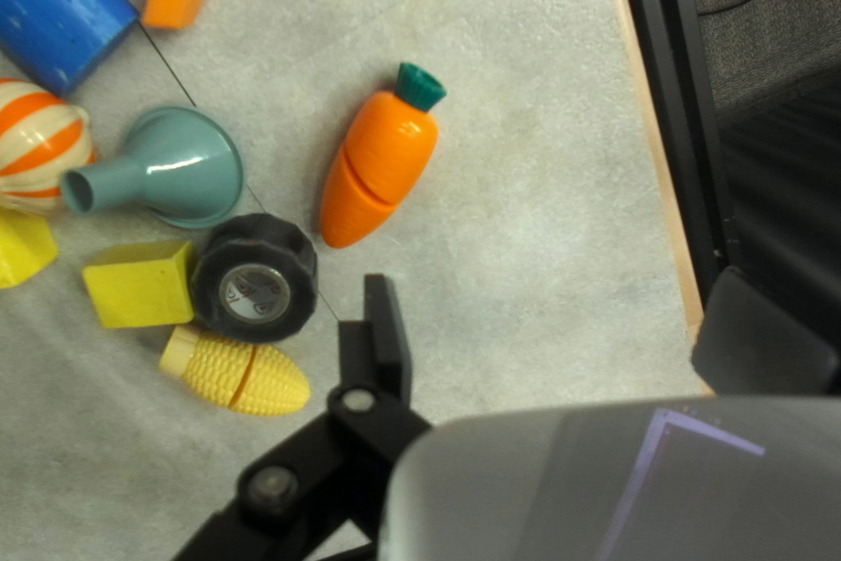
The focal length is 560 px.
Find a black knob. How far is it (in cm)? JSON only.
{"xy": [256, 285], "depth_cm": 24.7}
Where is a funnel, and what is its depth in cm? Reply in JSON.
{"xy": [189, 166], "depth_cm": 22.3}
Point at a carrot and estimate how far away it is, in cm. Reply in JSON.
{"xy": [383, 157], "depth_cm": 21.4}
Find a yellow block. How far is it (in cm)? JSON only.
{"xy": [141, 294], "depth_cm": 24.1}
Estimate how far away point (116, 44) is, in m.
0.21
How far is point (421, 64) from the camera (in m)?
0.23
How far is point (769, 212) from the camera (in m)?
0.83
